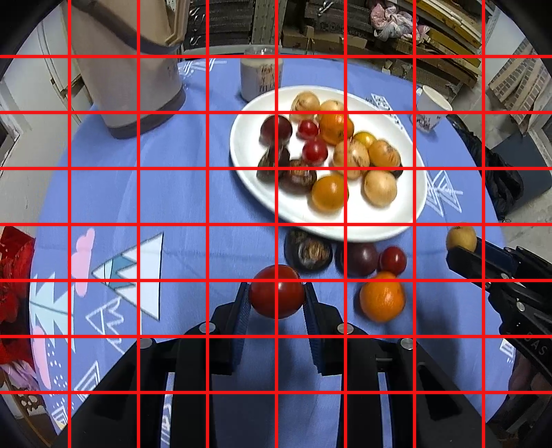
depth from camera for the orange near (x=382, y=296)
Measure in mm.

167 millimeters

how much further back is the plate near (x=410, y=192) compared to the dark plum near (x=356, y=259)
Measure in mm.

49 millimeters

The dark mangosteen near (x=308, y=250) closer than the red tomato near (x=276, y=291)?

No

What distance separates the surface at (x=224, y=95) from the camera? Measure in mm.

302 millimeters

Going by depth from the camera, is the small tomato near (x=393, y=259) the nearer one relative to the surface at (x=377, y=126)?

Yes

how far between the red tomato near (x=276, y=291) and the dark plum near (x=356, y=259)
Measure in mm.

109 millimeters

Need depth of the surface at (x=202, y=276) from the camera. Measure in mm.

197 millimeters

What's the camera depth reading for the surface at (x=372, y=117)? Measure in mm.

279 millimeters

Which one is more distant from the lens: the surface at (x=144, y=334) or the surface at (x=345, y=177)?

The surface at (x=345, y=177)

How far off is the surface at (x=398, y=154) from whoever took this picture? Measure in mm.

205 millimeters

